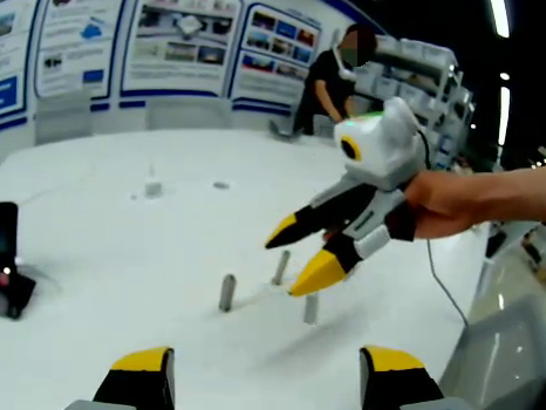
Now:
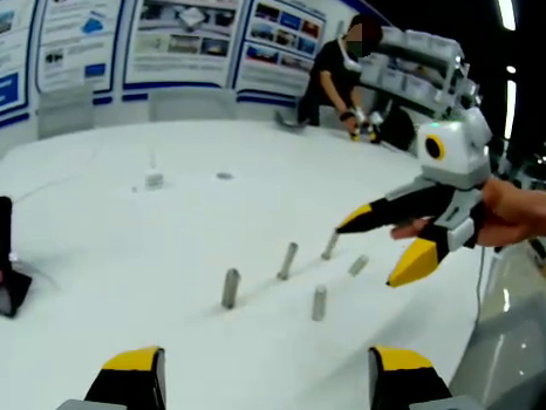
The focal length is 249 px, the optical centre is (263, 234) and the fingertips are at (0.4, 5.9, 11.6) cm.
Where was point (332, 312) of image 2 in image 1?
[324, 315]
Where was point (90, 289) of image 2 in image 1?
[93, 293]
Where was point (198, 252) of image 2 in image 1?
[196, 258]
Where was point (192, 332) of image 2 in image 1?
[192, 333]
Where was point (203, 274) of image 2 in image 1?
[201, 279]
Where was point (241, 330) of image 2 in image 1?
[239, 333]
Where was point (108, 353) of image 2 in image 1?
[111, 353]
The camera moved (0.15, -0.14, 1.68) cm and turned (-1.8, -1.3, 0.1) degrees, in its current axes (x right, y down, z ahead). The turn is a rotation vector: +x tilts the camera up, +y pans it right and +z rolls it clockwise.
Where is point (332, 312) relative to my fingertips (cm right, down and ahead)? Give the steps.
Match in image 1: (324, 315)
Lens distortion: small
Corrected for the turn = (324, 315) rotated by (1.8, 1.3, -0.1) degrees = (330, 307)
Parallax in y = 307 - 312 = -5 px, too small to triangulate
Depth by eye ≈ 30.8 cm
Right of the camera ≈ 9.2 cm
Down from the camera ≈ 10.3 cm
Offset = (right, down, depth) - fingertips = (9.2, 10.3, 30.8) - (0.4, 5.9, 11.6) = (8.8, 4.4, 19.2) cm
Between the fingers? no
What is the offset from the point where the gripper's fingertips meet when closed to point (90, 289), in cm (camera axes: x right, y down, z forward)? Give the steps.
Match in image 1: (93, 293)
Lens distortion: large, but it mostly cancels out here
Corrected for the turn = (93, 293) rotated by (1.8, 1.3, -0.1) degrees = (102, 284)
Parallax in x = 102 - 90 = 12 px
Pixels from centre = 102 - 263 = -161 px
Depth = (focal length · move right - pixels from centre · move ahead) / parallax = (249 · 0.15 - (-161) · 1.68) / 12 = (37.35 - (-270.48)) / 12 = 307.83 / 12 = 25.7 cm
Right of the camera ≈ -22.0 cm
Down from the camera ≈ 7.1 cm
Offset = (right, down, depth) - fingertips = (-22.0, 7.1, 25.7) - (0.4, 5.9, 11.6) = (-22.4, 1.2, 14.1) cm
Between the fingers? no
